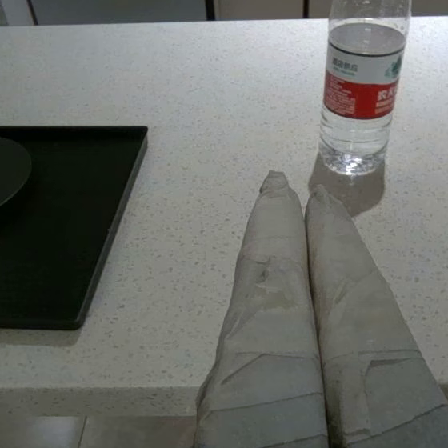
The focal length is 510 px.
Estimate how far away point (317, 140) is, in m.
0.508
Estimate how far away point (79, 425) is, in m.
1.096
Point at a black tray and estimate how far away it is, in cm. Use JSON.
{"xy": [34, 262], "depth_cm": 39.0}
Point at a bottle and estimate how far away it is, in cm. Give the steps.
Pixel: (371, 8)
Edges: (327, 58), (400, 67)
Span in the image = sqrt((400 - 327)**2 + (67 - 58)**2) = 74 px
True span ~ 5.7 cm
Depth = focal length * true span / span in the image = 510 * 5.7 / 74 = 39.3 cm
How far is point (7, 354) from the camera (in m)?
0.337
